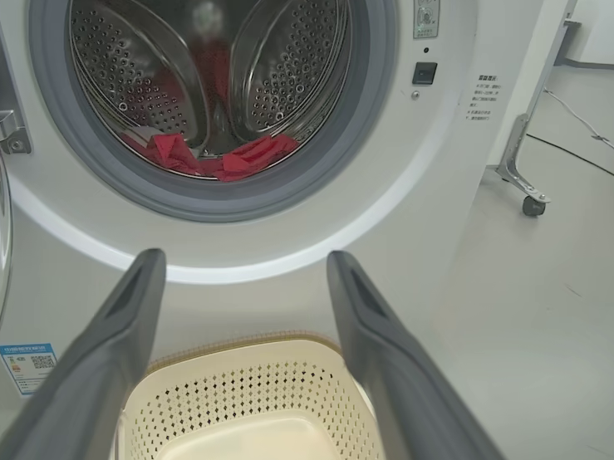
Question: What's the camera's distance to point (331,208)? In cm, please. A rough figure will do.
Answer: The depth is 47cm.

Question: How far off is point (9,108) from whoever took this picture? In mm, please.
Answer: 318mm, roughly.

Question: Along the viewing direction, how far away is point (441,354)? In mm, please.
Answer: About 744mm from the camera.

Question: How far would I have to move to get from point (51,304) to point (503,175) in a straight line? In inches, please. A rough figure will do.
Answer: About 47in.

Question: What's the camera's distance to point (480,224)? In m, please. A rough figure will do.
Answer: Around 1.14m.

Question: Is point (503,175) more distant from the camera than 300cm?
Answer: no

